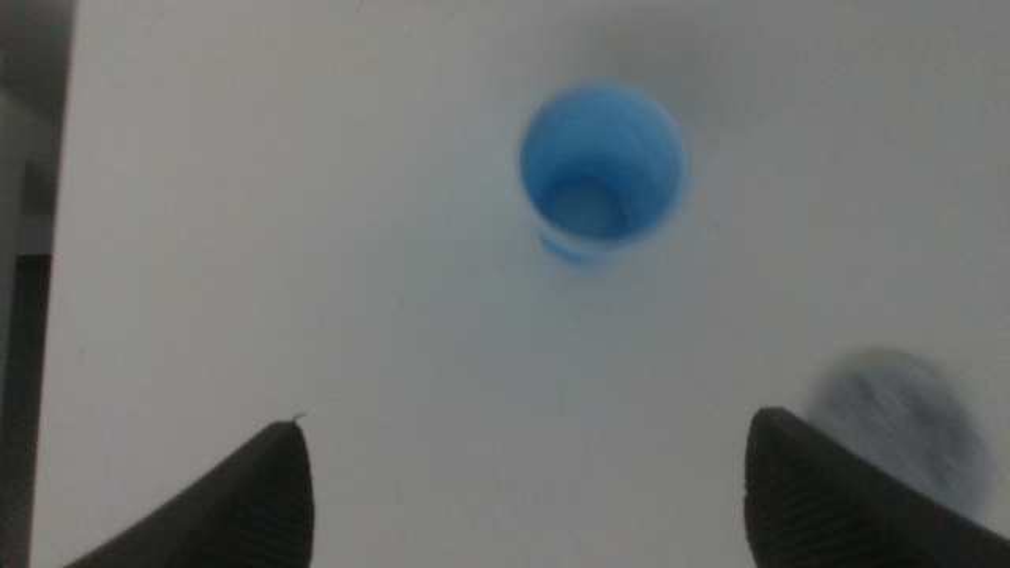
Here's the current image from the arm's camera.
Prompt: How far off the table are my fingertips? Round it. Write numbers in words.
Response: Twenty-three centimetres

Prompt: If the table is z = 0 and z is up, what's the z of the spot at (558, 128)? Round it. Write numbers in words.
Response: Six centimetres

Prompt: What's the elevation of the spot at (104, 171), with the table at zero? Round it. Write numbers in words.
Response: Zero centimetres

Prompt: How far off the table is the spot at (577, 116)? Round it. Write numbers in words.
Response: Seven centimetres

